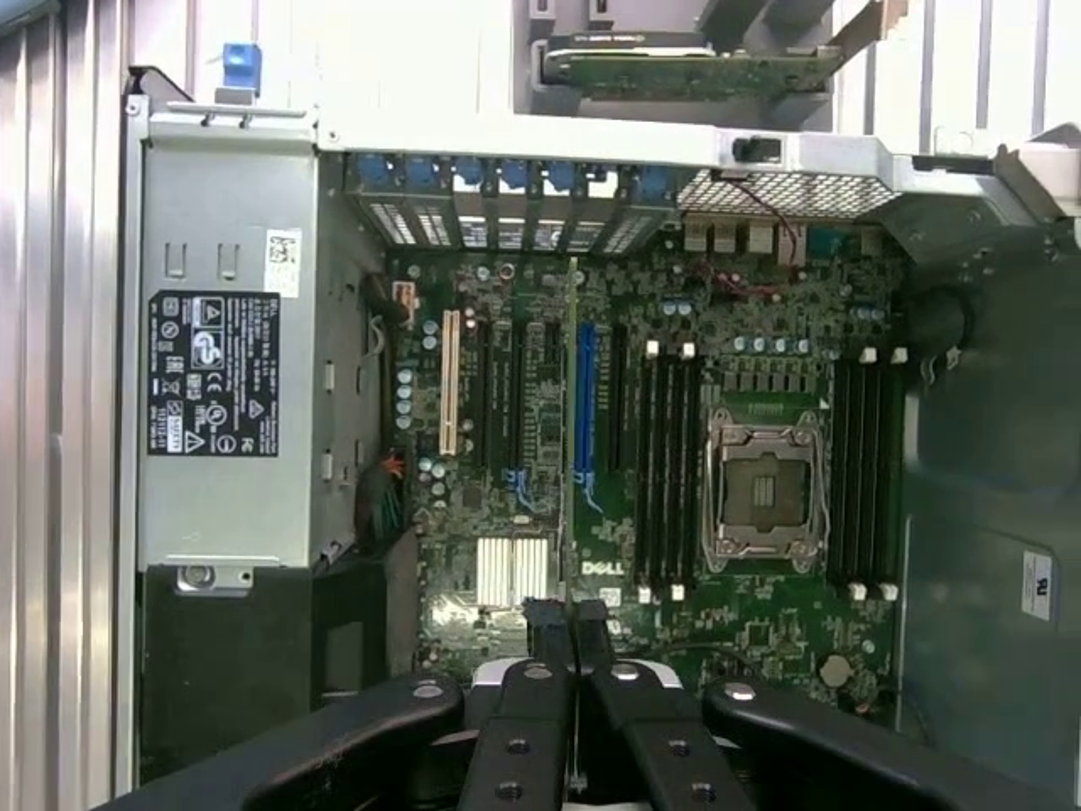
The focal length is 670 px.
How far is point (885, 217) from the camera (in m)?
0.365
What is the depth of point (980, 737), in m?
0.348
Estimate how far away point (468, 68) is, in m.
0.418
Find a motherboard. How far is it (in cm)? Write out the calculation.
Pixel: (644, 431)
Edges: (396, 445), (896, 466)
Span in the image = sqrt((896 - 396)^2 + (466 - 445)^2) = 500 px
Real span: about 31.5 cm
Depth = focal length * real span / span in the image = 670 * 31.5 / 500 = 42.2 cm
